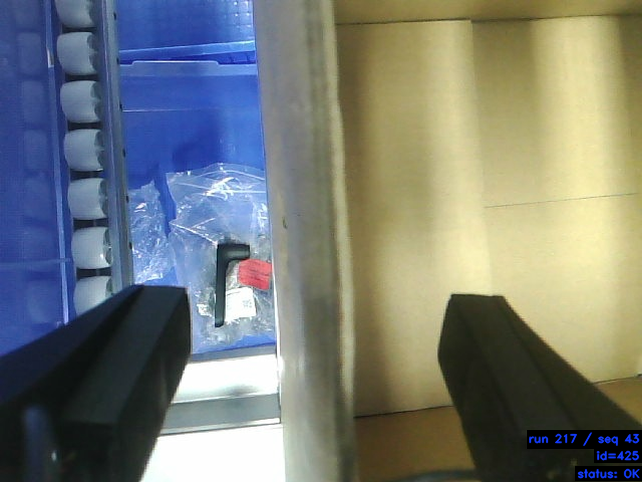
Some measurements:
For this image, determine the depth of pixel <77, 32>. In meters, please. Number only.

0.355

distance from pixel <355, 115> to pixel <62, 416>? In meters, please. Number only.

0.290

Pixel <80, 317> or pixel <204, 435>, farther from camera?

pixel <204, 435>

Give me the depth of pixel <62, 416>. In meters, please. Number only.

0.072

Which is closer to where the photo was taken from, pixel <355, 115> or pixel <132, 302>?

pixel <132, 302>

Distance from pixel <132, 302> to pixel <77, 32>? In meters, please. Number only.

0.319

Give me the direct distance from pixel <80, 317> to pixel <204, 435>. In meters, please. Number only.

0.285

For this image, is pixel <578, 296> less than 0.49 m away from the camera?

yes

